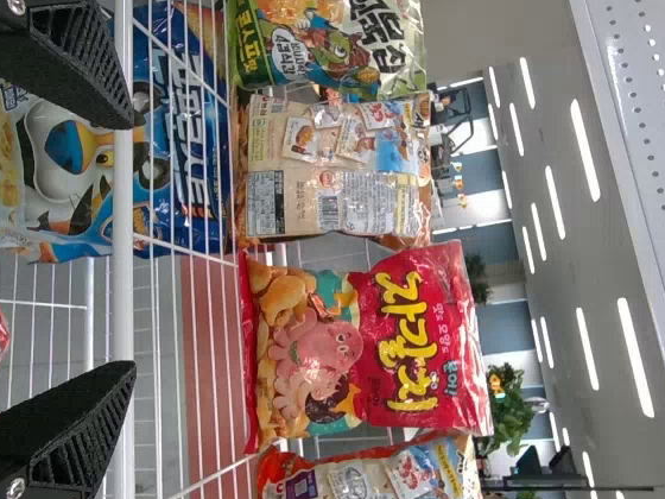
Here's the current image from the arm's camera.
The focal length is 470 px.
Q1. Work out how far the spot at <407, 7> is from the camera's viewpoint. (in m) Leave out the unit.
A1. 0.52

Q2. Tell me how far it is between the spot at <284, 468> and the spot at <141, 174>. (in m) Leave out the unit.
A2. 0.31

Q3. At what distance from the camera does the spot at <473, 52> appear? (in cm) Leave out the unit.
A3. 212

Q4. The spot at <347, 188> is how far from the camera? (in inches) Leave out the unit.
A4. 17

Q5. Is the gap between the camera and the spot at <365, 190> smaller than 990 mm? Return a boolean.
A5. true

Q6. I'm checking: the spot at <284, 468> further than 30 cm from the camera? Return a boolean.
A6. true

